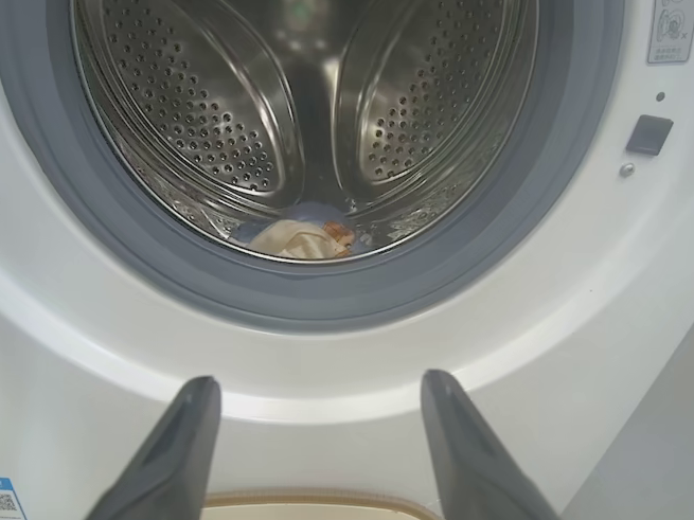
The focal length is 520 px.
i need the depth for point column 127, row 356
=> 36.9 cm.
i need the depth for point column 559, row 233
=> 35.3 cm.
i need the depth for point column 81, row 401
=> 36.7 cm.
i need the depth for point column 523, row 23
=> 30.8 cm.
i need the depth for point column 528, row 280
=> 37.0 cm.
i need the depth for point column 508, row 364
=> 38.8 cm.
